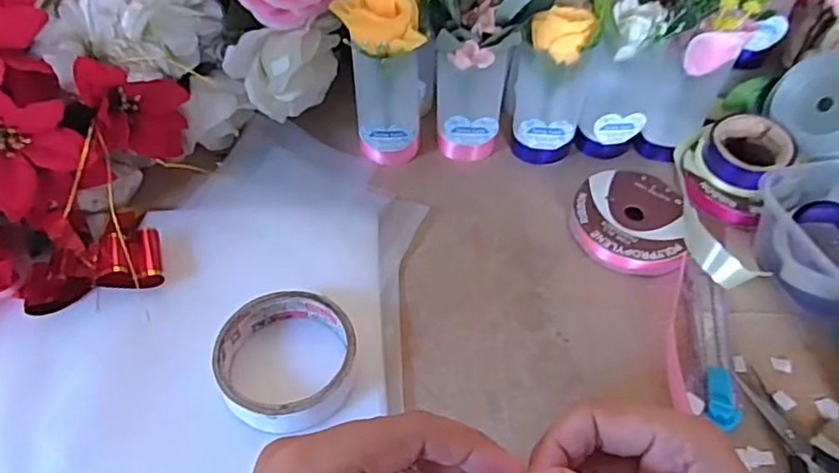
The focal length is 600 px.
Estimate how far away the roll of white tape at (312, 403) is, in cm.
37.5
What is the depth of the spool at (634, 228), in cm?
47.7
